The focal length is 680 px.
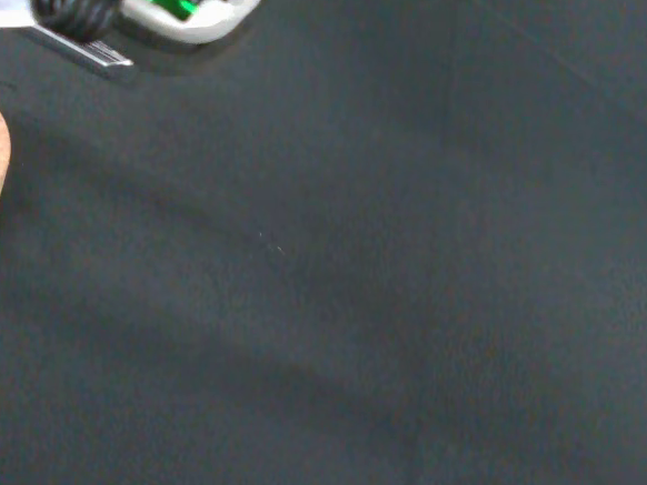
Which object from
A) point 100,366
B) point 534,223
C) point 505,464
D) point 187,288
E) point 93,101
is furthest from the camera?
point 534,223

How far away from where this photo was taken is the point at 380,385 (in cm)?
35.4

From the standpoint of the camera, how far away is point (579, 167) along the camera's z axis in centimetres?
57.2

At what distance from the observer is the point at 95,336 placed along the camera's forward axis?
0.29 m

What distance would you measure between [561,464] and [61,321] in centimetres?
28.6

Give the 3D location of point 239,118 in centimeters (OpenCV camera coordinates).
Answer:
(-4.9, -7.2, 39.3)

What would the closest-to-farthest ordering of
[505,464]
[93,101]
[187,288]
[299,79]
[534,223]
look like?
[187,288] < [93,101] < [505,464] < [299,79] < [534,223]

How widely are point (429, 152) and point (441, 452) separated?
21.0 centimetres

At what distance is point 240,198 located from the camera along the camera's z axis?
1.199 ft

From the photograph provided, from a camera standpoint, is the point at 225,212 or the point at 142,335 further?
the point at 225,212

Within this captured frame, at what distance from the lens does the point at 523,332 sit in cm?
43.3

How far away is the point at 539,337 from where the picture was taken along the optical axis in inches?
17.29

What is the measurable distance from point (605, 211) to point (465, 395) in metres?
0.26

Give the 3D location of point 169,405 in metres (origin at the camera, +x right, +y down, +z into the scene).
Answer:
(-0.065, 0.070, 0.291)

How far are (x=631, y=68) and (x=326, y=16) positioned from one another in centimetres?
41.0

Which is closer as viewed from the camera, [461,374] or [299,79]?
[461,374]

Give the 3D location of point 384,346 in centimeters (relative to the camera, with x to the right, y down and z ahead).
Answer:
(3.3, 5.7, 36.8)

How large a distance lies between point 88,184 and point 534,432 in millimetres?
280

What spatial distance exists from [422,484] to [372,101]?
25.4cm

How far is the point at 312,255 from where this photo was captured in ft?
1.22

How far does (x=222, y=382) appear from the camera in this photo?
0.31 metres

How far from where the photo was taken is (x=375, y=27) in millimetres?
513
